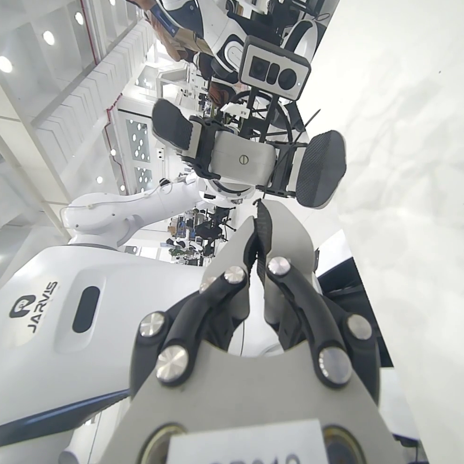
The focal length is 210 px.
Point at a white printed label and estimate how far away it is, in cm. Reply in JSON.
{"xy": [289, 450], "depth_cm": 4.5}
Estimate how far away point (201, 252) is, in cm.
483.7
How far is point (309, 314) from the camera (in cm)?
7.1
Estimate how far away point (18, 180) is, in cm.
415.1
